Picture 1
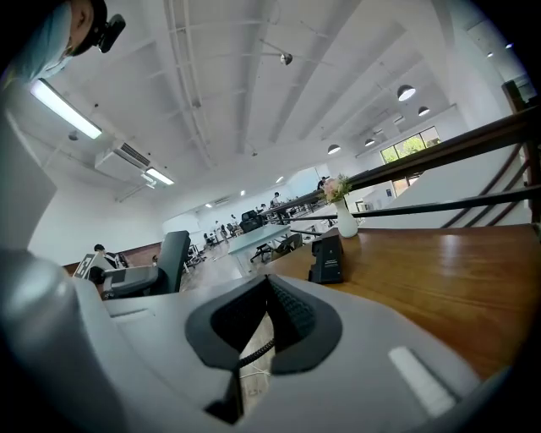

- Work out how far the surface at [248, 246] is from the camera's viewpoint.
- Roughly 1.79 metres from the viewpoint.
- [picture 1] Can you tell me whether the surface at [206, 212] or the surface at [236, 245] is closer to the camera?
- Looks like the surface at [236, 245].
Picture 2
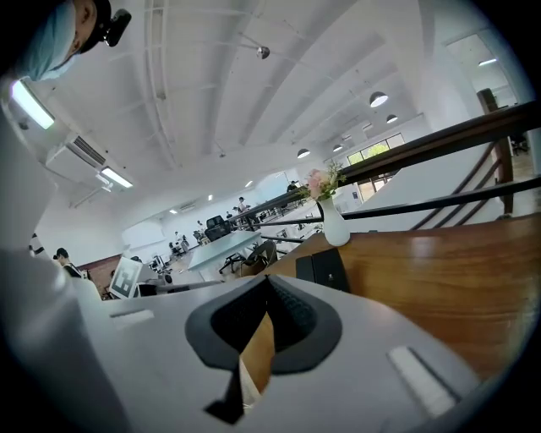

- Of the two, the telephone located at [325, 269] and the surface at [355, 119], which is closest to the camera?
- The telephone located at [325, 269] is nearer.
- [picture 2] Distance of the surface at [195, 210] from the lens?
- About 5.85 metres from the camera.
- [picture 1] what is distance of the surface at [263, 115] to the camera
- It's about 3.56 metres away.
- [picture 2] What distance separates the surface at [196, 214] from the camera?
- I'd estimate 5.88 metres.
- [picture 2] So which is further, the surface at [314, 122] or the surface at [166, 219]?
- The surface at [166, 219] sits farther back.
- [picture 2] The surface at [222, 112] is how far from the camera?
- It's about 3.00 metres away.
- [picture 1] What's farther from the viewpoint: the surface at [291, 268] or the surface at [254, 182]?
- The surface at [254, 182] is farther.
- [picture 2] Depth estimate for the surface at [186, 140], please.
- The surface at [186, 140] sits about 3.38 metres away.
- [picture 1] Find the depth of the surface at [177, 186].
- Looks like 4.79 metres.
